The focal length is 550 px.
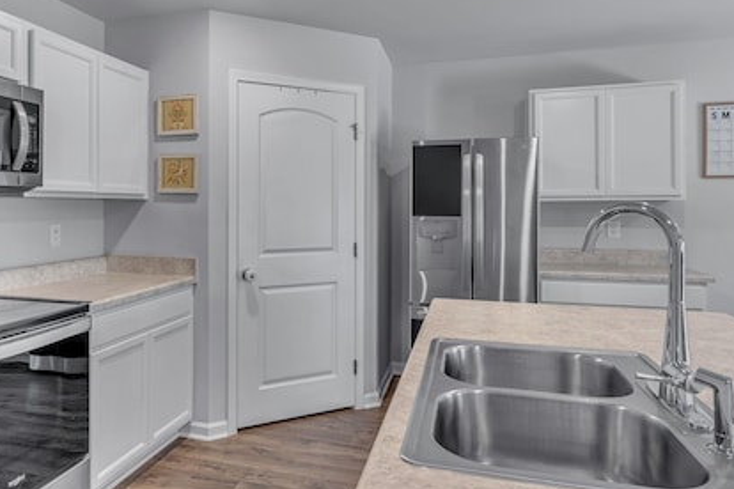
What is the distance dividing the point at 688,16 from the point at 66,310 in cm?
364

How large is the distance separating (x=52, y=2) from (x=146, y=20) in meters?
0.50

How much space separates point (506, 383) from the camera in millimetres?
1658

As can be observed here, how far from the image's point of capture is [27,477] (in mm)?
1849

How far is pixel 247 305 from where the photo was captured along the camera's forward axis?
10.2 feet

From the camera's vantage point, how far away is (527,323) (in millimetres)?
1972

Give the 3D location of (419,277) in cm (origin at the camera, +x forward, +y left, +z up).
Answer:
(362, -32, -20)

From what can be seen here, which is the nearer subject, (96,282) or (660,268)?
(96,282)

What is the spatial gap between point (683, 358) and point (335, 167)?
245 centimetres

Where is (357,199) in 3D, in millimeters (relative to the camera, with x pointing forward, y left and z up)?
(3472, 73, 290)

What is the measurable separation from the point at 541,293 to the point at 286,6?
227cm

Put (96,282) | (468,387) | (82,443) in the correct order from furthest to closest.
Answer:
1. (96,282)
2. (82,443)
3. (468,387)

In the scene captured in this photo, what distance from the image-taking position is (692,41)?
3853 mm

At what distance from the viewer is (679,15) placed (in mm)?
3300

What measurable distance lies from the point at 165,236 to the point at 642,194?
2936mm

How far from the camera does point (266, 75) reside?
121 inches

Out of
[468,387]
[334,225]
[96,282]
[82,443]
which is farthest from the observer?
[334,225]

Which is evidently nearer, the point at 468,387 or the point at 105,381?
the point at 468,387

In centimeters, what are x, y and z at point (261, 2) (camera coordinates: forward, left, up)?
(279, 56, 129)

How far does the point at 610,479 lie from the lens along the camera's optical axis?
3.96ft

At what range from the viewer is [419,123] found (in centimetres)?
429

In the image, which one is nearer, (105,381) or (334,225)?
(105,381)

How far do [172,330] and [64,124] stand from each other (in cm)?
114
